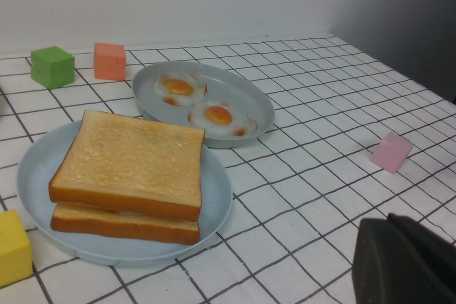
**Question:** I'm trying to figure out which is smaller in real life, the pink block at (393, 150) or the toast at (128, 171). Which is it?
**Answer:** the pink block

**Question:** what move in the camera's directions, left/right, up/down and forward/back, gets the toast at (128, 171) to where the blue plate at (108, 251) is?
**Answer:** 1.3 cm left; 6.3 cm down; 1.4 cm back

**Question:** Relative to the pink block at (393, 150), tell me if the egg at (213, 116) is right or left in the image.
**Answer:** left

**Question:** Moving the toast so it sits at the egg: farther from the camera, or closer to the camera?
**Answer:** farther

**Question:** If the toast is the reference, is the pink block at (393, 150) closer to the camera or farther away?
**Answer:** farther

